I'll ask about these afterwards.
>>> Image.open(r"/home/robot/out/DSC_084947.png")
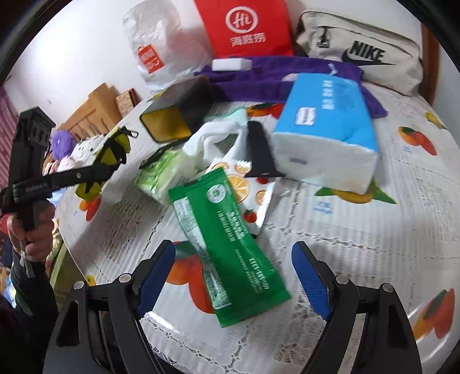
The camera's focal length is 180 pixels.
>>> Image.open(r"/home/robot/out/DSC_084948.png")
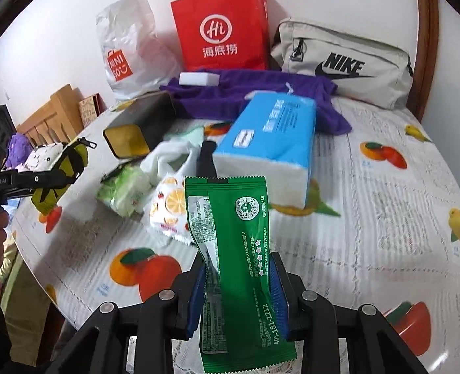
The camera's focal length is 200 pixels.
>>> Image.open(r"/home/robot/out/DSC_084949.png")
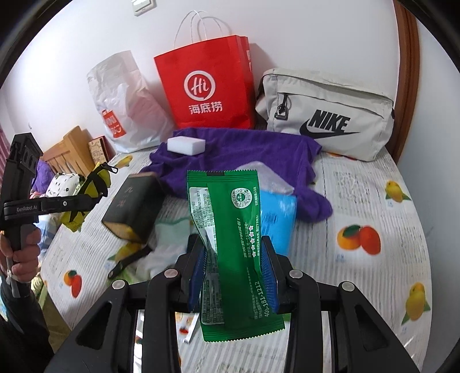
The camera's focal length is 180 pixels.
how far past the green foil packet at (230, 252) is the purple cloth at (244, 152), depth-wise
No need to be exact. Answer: 30 cm
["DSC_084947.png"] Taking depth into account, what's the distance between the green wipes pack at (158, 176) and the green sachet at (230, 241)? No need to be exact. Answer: 10 cm
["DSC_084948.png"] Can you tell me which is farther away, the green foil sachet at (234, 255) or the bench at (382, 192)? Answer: the bench
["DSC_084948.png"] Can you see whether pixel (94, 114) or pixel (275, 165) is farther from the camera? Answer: pixel (94, 114)
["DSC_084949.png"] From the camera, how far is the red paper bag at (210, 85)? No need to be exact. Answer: 38 cm
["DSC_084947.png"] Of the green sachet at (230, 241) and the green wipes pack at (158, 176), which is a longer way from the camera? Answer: the green wipes pack
